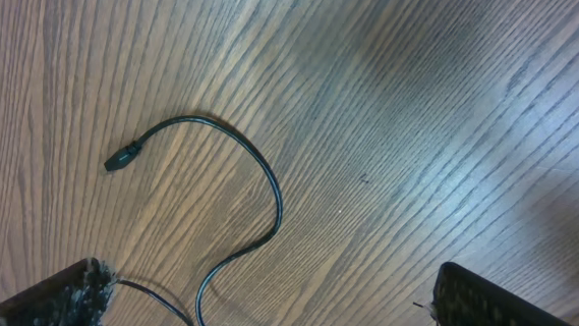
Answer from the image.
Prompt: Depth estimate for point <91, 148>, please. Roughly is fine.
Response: Close to 0.28 metres.

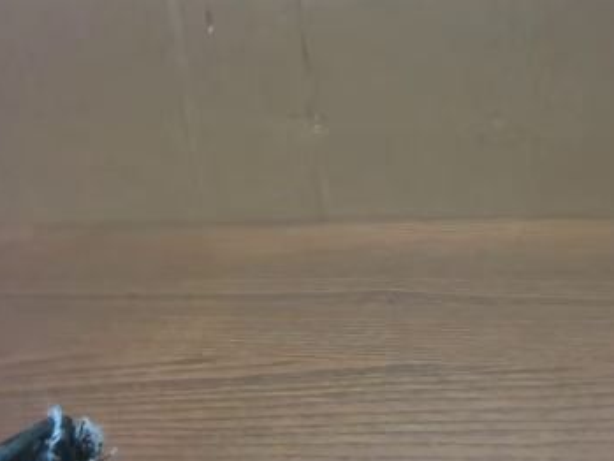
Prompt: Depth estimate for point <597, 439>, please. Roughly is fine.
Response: Close to 0.32 metres.

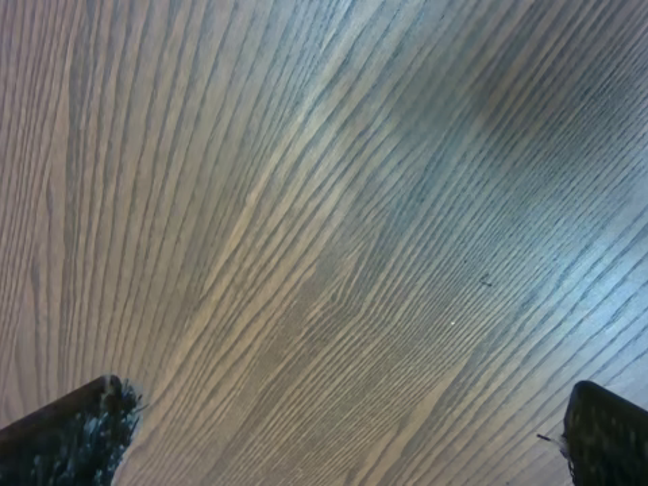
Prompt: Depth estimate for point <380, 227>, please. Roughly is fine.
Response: Close to 0.25 metres.

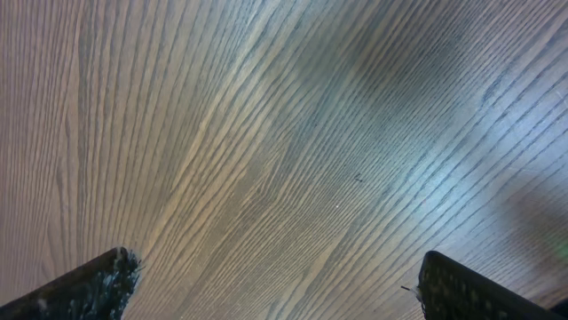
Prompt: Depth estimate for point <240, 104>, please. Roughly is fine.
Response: Close to 0.24 metres.

